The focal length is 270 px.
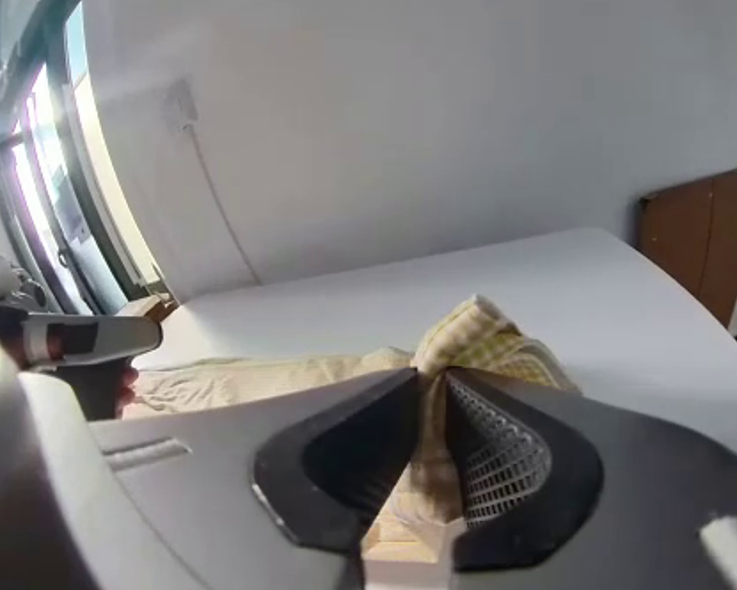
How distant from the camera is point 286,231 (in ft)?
2.224

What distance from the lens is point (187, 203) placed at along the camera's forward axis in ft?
2.323

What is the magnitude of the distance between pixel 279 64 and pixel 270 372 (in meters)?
0.593

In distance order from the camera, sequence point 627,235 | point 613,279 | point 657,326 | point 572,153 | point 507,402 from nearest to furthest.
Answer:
point 507,402 → point 657,326 → point 613,279 → point 572,153 → point 627,235

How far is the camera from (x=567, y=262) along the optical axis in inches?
12.85

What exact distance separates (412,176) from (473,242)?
8.18 inches

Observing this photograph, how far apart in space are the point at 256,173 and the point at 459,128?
0.485 meters

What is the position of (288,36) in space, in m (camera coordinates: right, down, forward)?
(-0.206, -0.523, 0.414)

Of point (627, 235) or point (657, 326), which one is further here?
point (627, 235)

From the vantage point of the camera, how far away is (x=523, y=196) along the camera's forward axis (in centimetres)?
49.3

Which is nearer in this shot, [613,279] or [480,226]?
[613,279]

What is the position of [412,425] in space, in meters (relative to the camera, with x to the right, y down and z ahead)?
(0.017, 0.057, 0.113)

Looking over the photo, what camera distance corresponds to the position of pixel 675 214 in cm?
37.8

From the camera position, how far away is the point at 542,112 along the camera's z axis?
1.261 ft

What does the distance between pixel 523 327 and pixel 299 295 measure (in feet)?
1.467

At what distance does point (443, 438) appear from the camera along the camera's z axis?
11.4 centimetres

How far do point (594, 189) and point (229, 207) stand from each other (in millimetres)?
919

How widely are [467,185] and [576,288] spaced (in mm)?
332

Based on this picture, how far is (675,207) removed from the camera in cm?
36.9

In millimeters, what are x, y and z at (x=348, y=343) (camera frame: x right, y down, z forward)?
(-28, 69, 394)

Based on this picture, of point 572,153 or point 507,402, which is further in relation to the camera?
point 572,153

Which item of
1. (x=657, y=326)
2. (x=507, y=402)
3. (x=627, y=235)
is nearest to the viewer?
(x=507, y=402)

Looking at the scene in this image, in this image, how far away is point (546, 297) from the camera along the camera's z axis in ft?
0.973
